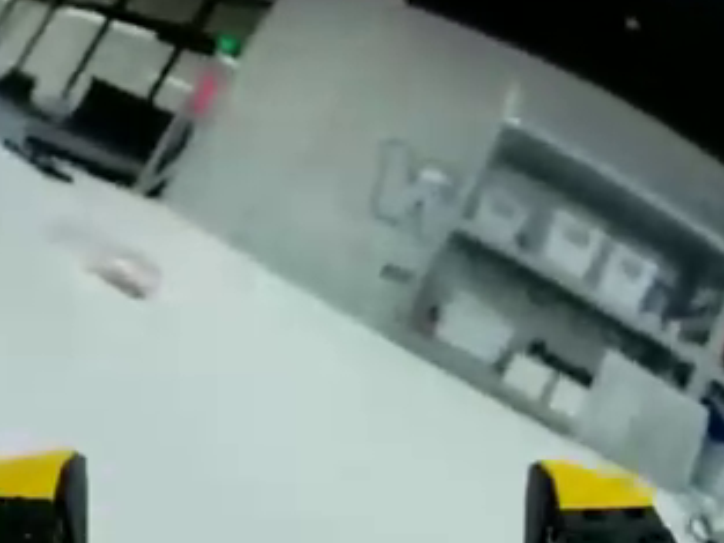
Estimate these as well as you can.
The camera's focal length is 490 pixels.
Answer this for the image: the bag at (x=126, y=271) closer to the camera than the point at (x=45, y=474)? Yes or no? no
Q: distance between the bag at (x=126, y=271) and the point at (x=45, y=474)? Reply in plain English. A string stretched from the bag at (x=126, y=271) to the point at (x=45, y=474) would measure 1.3 feet.
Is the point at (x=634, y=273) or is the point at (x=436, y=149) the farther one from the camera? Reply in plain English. For the point at (x=634, y=273) versus the point at (x=436, y=149), the deeper object is the point at (x=436, y=149).
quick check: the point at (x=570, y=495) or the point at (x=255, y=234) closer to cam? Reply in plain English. Comparing how far the point at (x=570, y=495) and the point at (x=255, y=234) are from the camera, the nearer is the point at (x=570, y=495).
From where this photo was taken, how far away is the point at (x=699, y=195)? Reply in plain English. The estimated depth of the point at (x=699, y=195) from the camera is 8.9 feet.
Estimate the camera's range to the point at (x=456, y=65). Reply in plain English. The point at (x=456, y=65) has a depth from the camera of 9.7 feet.
